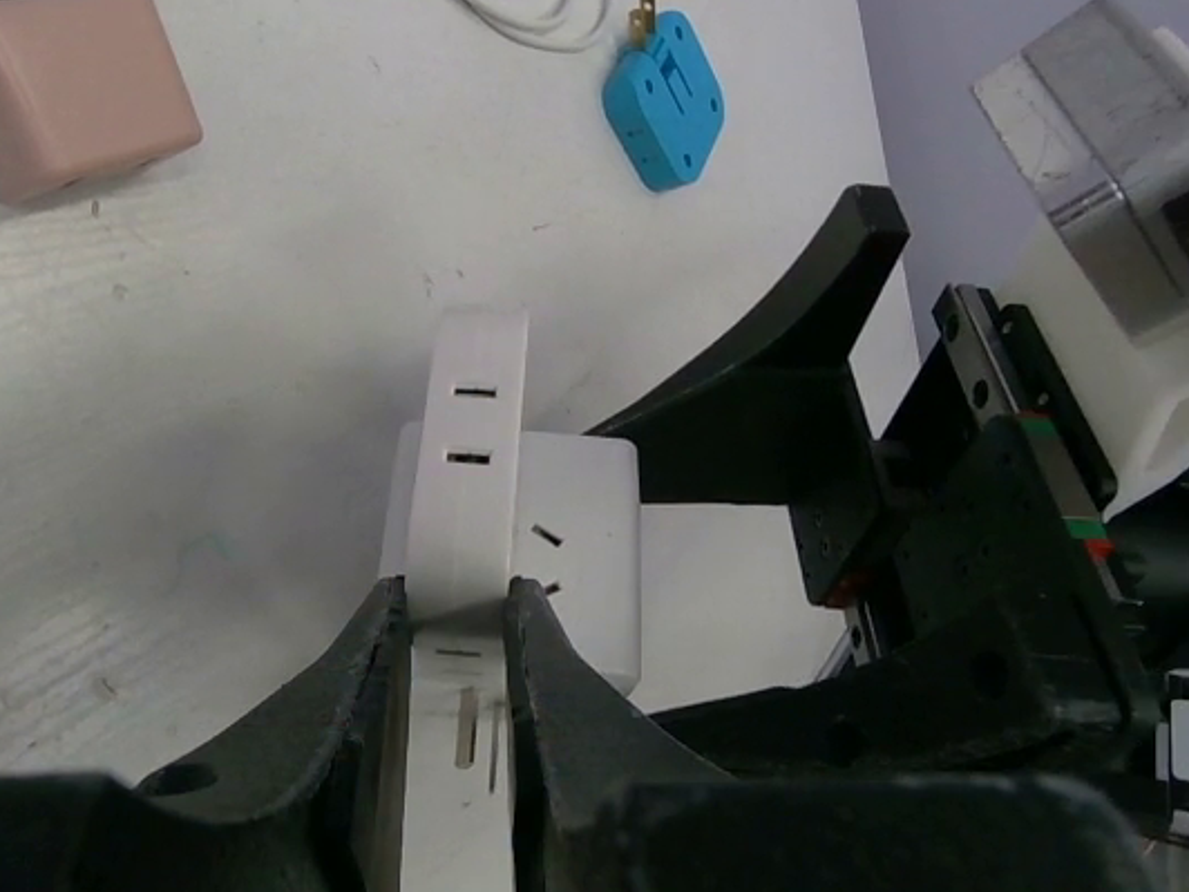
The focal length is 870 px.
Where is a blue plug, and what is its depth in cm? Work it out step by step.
Location: (664, 106)
Edges: (630, 27), (696, 176)
Apparent span = sqrt((696 - 630)**2 + (176 - 27)**2) = 163 px
Actual span ~ 6.5 cm
Distance = focal length * actual span / apparent span = 870 * 6.5 / 163 = 34.7 cm
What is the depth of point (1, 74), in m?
0.157
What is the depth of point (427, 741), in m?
0.260
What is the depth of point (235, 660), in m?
0.213
